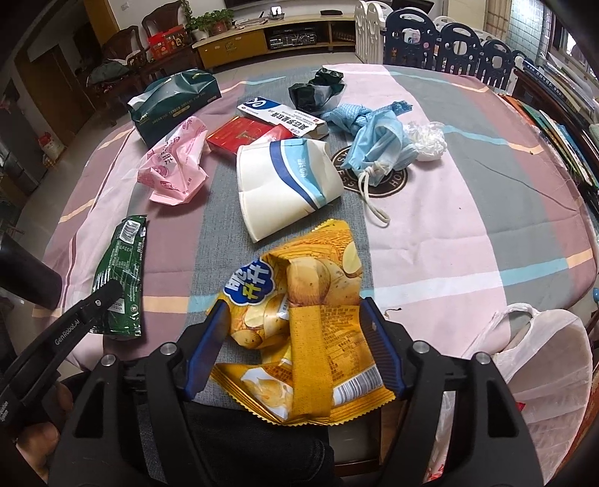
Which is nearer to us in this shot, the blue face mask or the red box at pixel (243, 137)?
blue face mask
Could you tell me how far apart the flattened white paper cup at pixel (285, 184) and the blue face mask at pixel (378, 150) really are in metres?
0.097
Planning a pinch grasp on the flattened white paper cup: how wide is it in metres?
0.081
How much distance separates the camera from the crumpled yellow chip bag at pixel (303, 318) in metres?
0.108
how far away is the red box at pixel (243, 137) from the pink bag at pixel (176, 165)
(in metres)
0.084
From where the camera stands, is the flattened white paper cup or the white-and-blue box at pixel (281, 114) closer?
flattened white paper cup
